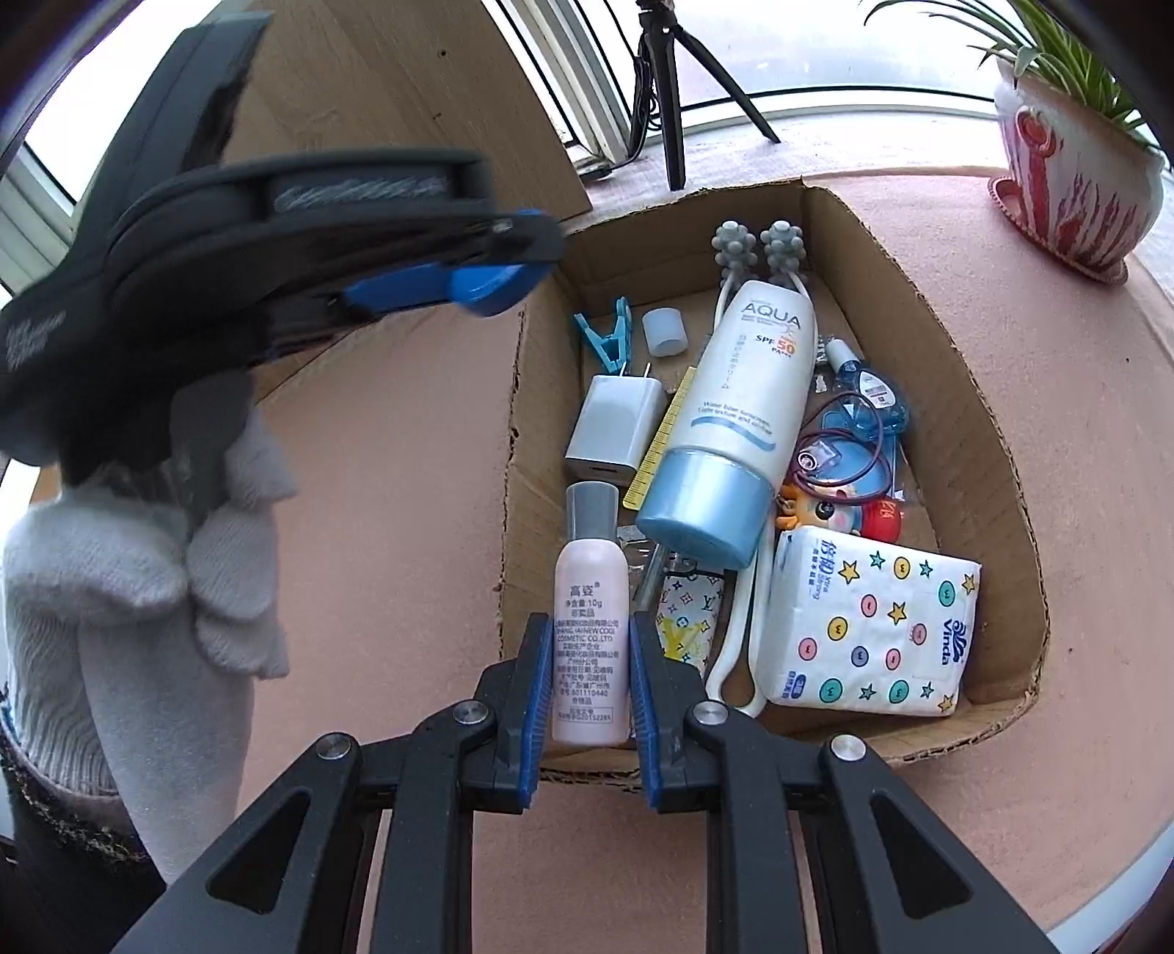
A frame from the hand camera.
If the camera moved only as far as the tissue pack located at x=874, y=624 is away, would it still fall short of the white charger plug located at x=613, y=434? yes
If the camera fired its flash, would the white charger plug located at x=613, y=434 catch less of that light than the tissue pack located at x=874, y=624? yes
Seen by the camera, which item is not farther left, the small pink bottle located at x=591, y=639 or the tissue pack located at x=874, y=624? the tissue pack
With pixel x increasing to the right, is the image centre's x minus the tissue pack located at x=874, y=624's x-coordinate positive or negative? negative
